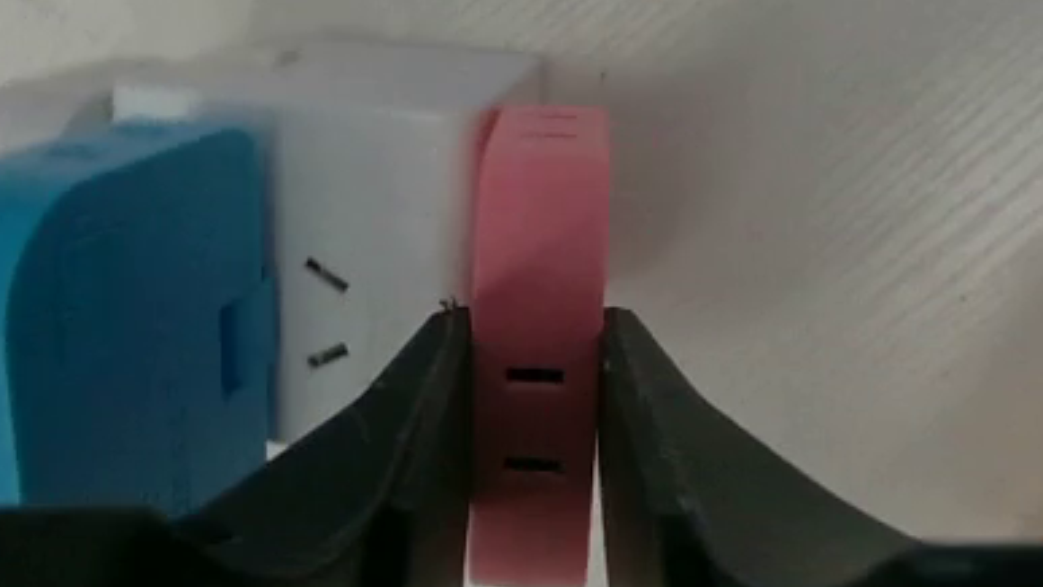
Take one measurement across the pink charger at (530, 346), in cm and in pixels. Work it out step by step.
True span ≈ 1.5 cm
Opposite edges: (475, 344), (596, 350)
Apparent span = √((596 - 475)² + (350 - 344)²) = 121 px
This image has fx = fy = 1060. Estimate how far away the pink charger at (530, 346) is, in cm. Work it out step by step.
Distance from the camera = focal length × true span / apparent span = 1060 × 1.5 / 121 = 13.1 cm
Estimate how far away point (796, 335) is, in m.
0.213
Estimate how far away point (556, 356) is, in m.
0.134
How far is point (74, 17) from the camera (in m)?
0.226
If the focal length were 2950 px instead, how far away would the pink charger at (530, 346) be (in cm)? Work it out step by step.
Distance from the camera = focal length × true span / apparent span = 2950 × 1.5 / 121 = 36.6 cm
